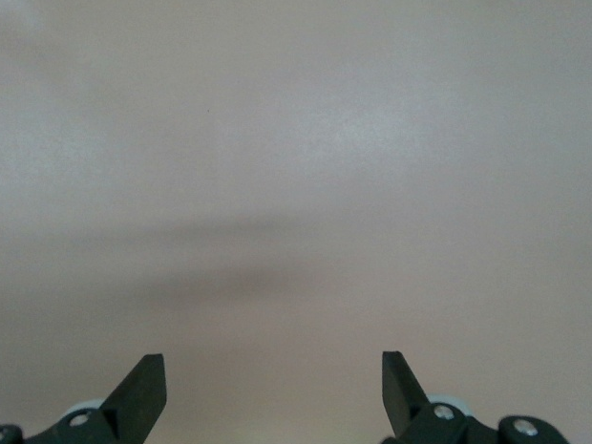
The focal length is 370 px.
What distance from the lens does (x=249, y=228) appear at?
0.624 meters

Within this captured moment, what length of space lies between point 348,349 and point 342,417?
5.24 inches

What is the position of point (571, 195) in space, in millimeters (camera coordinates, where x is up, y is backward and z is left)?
(44, -602, -455)

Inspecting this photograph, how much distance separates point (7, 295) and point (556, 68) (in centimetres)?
99.2

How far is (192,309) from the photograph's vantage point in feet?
2.114

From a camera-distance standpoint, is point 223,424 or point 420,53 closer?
point 420,53

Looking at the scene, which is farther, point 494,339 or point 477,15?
point 494,339

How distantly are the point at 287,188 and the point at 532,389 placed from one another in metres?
0.566

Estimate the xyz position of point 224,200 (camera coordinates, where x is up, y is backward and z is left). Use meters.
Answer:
(0.035, -0.618, 0.119)

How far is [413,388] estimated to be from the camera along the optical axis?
4.63 inches

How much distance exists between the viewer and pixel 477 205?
2.003 feet

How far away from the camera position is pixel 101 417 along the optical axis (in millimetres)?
109

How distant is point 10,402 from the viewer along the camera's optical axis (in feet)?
2.195

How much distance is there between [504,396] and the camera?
0.658 m

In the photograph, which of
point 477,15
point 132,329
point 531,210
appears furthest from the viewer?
point 132,329

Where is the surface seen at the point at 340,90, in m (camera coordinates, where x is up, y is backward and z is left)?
(0.210, -0.589, -0.071)

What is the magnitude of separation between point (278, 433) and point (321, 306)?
0.260 metres

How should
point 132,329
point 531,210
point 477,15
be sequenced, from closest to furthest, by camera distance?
1. point 477,15
2. point 531,210
3. point 132,329

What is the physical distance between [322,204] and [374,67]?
0.767 ft

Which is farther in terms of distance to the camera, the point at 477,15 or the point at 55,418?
the point at 55,418

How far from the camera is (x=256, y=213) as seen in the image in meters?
0.620

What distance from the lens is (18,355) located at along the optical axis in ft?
2.160

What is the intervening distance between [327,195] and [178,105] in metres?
0.283
